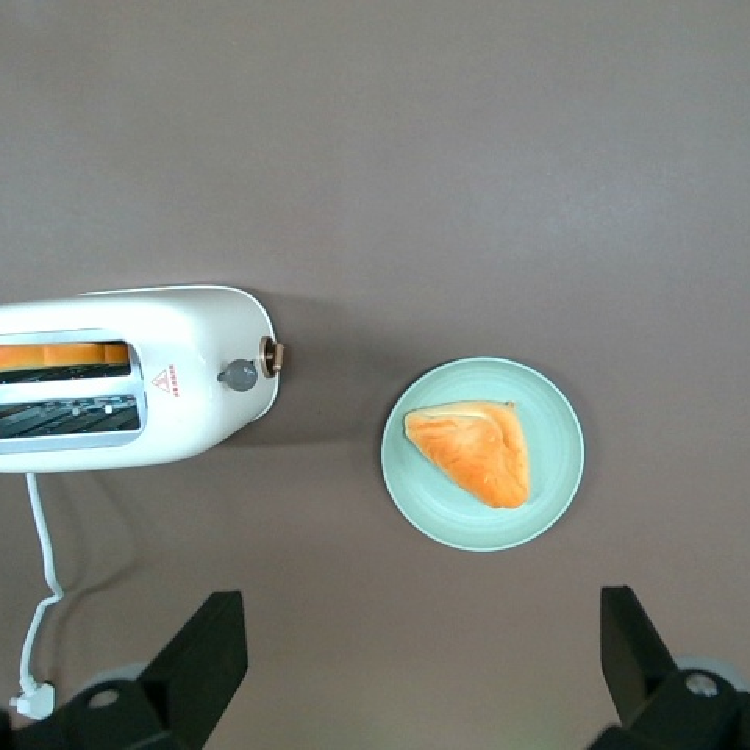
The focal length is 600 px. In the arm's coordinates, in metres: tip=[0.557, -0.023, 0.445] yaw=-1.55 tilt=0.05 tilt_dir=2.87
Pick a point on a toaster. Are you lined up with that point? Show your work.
Toaster: at (108, 400)
Going straight down, the gripper lands at: (465, 349)
Gap right in the image ≈ -0.273 m
Gap up in the image ≈ -0.014 m
Image right, in the arm's axes = (cos(yaw), sin(yaw)) = (cos(-1.55), sin(-1.55)) = (0.021, -1.000)
Image up, in the arm's axes = (-sin(yaw), cos(yaw)) = (1.000, 0.021)
Move = gap right × image right + gap up × image up = -0.273 × (0.021, -1.000) + (-0.014) × (1.000, 0.021) = (-0.020, 0.273) m
New position = tip + move = (0.557, -0.023) + (-0.020, 0.273) = (0.537, 0.250) m
Length of the move = √((-0.020)² + 0.273²) = 0.274 m
Lined up (within 0.02 m)? 0.274 ≥ 0.02, so no
